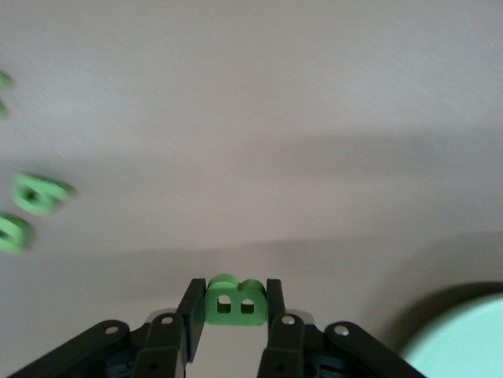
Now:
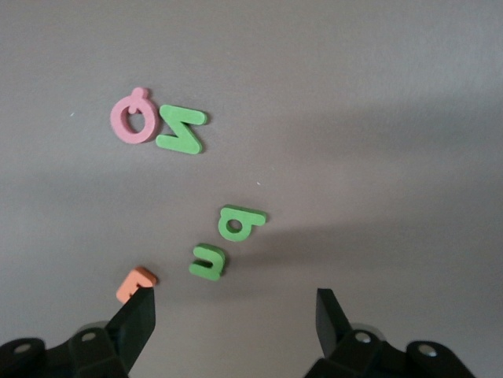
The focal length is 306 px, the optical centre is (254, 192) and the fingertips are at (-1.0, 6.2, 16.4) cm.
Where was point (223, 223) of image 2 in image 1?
[18, 190]
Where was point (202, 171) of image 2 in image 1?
out of view
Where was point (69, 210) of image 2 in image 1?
out of view
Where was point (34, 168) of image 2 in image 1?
out of view
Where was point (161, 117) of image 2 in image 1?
out of view
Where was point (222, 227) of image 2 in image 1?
[17, 195]
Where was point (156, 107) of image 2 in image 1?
out of view
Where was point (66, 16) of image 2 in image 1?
out of view
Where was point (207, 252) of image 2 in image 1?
[2, 221]
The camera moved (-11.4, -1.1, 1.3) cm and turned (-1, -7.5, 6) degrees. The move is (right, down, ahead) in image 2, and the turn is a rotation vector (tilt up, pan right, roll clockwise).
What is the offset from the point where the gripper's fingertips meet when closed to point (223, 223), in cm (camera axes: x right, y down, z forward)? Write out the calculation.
In image 1: (18, 190)
Lens distortion: small
Without the rotation = (18, 190) rotated by (1, 7.5, -6) degrees = (77, 206)
Disparity in x = 77 - 223 = -146 px
Pixels from centre = 77 - 254 = -177 px
Depth = (focal length · move right - pixels from centre · move ahead) / disparity = (306 · (-11.4) - (-177) · 1.3) / (-146) = (-3488.4 - (-230.1)) / (-146) = -3258.3 / (-146) = 22.3 cm
Right of the camera = (x - centre x) · depth / focal length = (223 - 254) · 22.3 / 306 = -2.3 cm
Down from the camera = (y - centre y) · depth / focal length = (223 - 192) · 22.3 / 306 = 2.3 cm
From the fingertips = (right, down, depth) - fingertips = (-2.3, 2.3, 22.3) - (-1.0, 6.2, 16.4) = (-1.3, -3.9, 5.9) cm
If I closed now, would that point be between the fingertips? no
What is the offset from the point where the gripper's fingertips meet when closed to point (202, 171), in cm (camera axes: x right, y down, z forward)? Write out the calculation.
In image 1: out of view, so can't triangulate
Estimated depth ≈ 22.1 cm
Right of the camera = (x - centre x) · depth / focal length = (202 - 254) · 22.1 / 306 = -3.8 cm
Down from the camera = (y - centre y) · depth / focal length = (171 - 192) · 22.1 / 306 = -1.5 cm
From the fingertips = (right, down, depth) - fingertips = (-3.8, -1.5, 22.1) - (-1.0, 6.2, 16.4) = (-2.8, -7.7, 5.7) cm
If I closed now, would that point be between the fingertips? no
